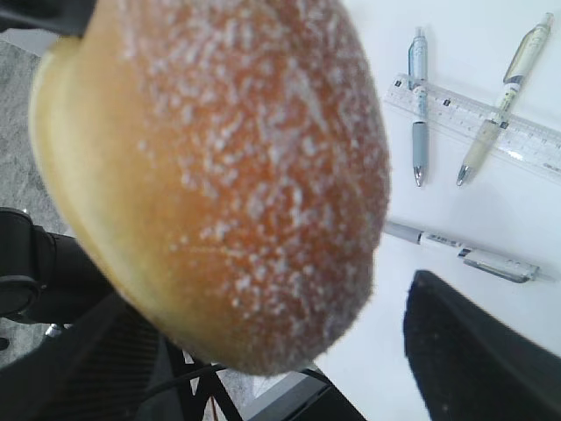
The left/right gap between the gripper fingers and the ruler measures nineteen centimetres right.
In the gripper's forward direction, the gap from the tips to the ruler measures twenty-one centimetres.
